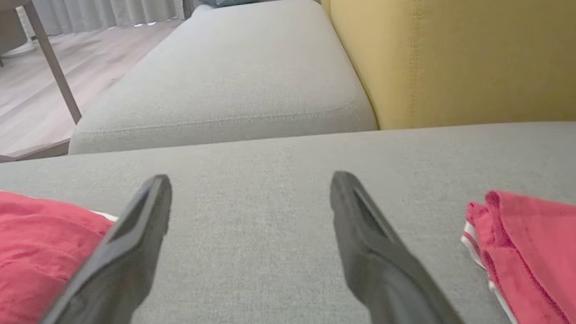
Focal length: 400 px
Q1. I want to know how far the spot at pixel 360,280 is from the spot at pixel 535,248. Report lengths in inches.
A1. 8.6 in

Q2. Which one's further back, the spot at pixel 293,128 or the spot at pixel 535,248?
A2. The spot at pixel 293,128

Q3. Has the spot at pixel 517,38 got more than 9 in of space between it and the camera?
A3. Yes

